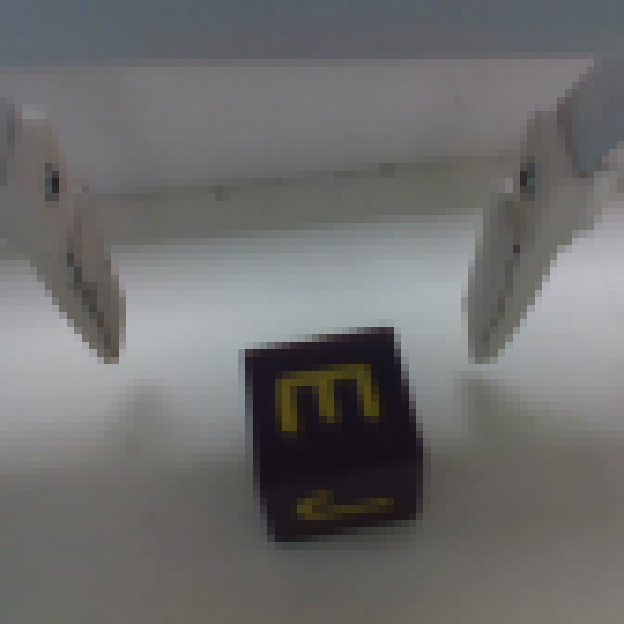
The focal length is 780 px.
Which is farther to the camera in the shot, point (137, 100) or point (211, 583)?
point (137, 100)

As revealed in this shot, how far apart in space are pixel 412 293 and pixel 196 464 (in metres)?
0.08

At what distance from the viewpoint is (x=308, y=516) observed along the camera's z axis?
17.1cm

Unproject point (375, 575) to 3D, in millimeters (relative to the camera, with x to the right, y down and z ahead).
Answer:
(13, 60, 178)

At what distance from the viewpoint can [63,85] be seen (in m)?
0.21

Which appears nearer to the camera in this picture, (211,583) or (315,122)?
(211,583)

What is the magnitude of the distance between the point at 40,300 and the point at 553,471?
0.15 m

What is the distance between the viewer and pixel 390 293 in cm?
22.2

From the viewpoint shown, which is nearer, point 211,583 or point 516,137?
point 211,583

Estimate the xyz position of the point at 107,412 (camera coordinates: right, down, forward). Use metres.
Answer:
(-0.055, 0.026, 0.205)

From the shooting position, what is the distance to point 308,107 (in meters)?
0.23

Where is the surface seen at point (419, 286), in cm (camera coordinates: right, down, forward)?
(2.9, -0.8, 22.4)

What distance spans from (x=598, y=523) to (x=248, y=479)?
0.272ft

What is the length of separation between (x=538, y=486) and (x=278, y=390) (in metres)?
0.07

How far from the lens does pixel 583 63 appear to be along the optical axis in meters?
0.22

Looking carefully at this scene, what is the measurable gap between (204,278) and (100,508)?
7.2cm

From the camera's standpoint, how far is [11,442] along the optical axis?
20.1cm

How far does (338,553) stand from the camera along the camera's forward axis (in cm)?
18.1

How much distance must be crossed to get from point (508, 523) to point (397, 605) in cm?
3.3

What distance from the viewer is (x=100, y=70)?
0.679 feet

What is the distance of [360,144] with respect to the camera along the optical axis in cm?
23.9
